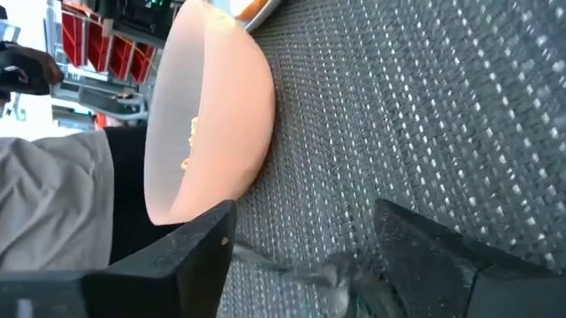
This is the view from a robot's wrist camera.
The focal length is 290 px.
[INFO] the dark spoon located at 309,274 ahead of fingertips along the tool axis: 1.3 in
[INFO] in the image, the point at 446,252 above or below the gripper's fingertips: below
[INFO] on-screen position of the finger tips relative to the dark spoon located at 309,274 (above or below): above
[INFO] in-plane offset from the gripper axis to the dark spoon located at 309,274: right 0.2 in, down 2.4 in
